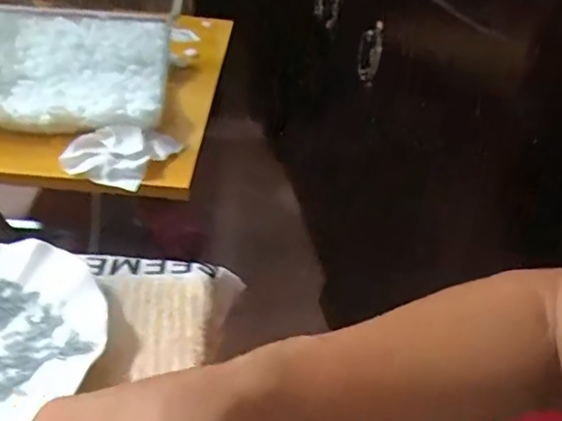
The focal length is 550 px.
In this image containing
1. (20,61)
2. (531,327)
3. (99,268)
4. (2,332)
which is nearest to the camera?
(531,327)

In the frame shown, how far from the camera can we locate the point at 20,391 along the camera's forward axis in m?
0.328

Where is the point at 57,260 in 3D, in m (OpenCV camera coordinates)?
(-0.166, 0.037, 0.406)

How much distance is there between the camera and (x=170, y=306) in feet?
1.340

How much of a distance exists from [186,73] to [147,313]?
48.4 cm

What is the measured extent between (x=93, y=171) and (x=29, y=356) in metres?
0.239

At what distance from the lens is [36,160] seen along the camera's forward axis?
604 mm

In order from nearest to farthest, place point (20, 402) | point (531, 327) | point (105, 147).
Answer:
point (531, 327)
point (20, 402)
point (105, 147)

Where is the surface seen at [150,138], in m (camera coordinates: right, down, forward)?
(-0.143, -0.080, 0.603)

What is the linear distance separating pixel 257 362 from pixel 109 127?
42.9cm

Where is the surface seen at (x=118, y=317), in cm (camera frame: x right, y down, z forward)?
(-11.5, 7.6, 38.8)

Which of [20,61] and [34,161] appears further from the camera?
[20,61]

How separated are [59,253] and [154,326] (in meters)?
0.092

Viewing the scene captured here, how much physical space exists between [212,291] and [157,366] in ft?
0.264

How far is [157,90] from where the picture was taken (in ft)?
2.031

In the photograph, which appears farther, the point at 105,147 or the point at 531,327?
the point at 105,147

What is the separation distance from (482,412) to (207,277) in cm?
22.6

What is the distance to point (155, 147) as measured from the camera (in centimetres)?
59.1

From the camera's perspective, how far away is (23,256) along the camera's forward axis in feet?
1.333

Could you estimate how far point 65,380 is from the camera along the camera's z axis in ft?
1.073

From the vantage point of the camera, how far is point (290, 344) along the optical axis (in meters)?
0.239

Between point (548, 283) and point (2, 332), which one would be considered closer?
point (548, 283)

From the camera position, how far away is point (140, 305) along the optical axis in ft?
1.322
